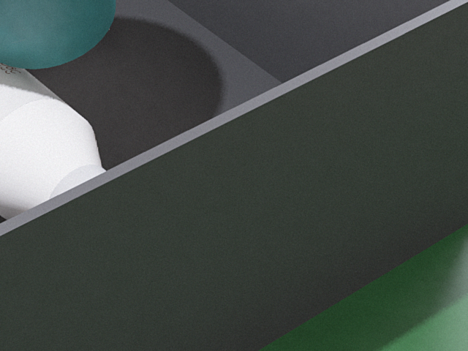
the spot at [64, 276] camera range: 49.2 centimetres.
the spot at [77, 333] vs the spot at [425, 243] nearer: The spot at [77, 333].
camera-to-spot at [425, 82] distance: 57.4 centimetres.
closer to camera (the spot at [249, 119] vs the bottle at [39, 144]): The spot at [249, 119].
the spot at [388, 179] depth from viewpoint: 59.2 centimetres.
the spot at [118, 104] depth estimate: 70.0 centimetres.
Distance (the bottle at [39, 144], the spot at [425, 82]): 14.9 centimetres.
